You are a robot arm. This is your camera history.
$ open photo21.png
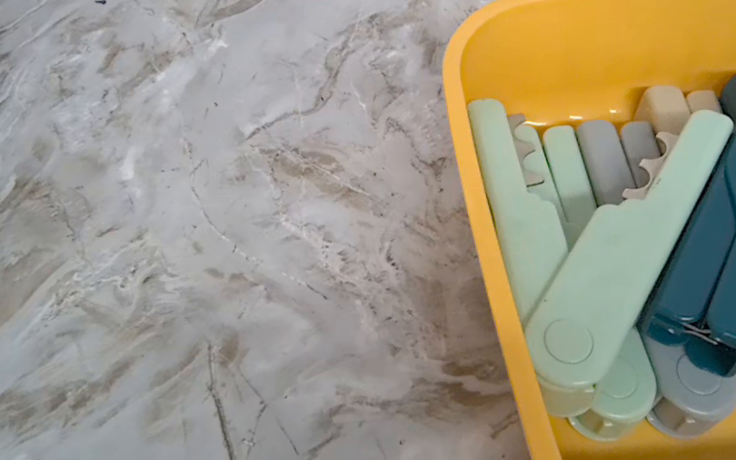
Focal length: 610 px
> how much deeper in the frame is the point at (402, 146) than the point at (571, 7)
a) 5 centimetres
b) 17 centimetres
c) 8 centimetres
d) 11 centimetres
a
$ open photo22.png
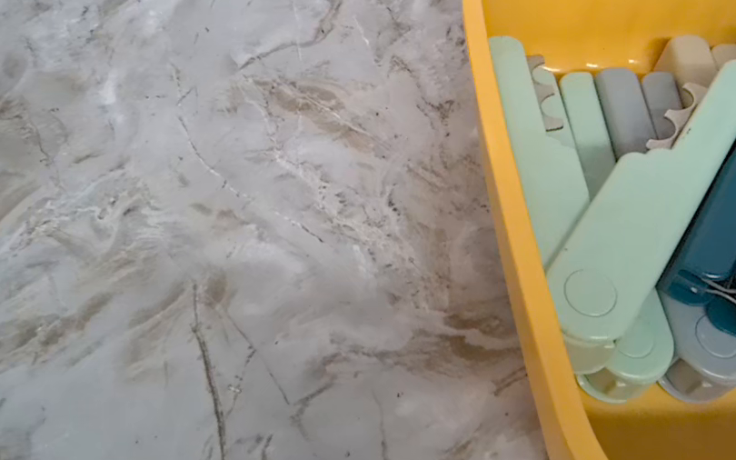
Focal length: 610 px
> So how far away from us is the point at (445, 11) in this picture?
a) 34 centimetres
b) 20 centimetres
a
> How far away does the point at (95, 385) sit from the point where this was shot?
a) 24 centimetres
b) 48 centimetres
a
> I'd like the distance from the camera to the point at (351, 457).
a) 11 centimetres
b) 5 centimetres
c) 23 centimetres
c
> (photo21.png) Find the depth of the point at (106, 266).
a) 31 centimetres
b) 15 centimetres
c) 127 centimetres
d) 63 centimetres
a
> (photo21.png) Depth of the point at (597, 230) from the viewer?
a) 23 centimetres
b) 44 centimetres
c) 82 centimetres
a
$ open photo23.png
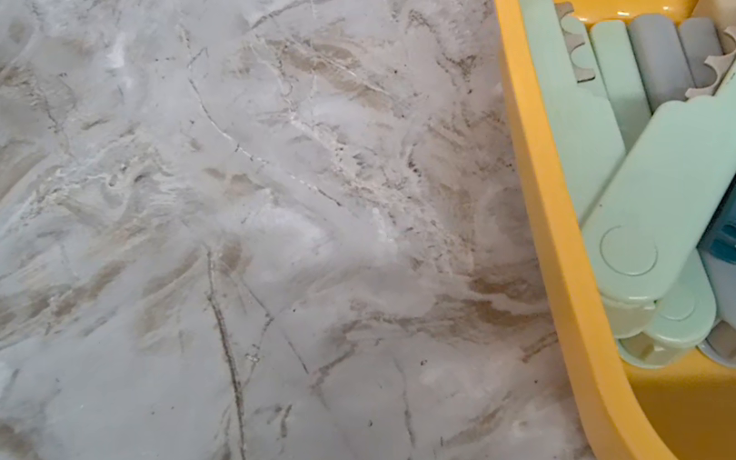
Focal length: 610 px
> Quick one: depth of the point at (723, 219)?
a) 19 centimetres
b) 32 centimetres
a
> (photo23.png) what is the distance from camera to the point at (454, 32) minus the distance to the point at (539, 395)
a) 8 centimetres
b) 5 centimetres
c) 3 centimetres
a
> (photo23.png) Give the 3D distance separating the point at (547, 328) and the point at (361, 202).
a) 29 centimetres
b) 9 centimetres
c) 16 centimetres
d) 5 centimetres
b
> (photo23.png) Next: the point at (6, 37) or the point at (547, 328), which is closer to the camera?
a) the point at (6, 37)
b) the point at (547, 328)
b
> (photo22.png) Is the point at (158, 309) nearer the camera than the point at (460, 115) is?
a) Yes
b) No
a
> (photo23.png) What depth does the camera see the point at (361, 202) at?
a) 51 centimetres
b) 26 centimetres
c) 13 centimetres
b
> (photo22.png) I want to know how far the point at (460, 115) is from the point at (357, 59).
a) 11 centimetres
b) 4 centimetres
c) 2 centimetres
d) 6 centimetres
d
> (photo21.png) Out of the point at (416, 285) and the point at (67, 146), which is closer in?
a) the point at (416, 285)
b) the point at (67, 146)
a
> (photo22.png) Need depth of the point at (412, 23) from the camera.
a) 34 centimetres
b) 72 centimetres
a
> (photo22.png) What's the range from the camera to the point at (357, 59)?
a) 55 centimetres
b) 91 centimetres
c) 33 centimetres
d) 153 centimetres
c
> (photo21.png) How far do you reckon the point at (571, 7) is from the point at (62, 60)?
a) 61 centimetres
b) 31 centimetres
b
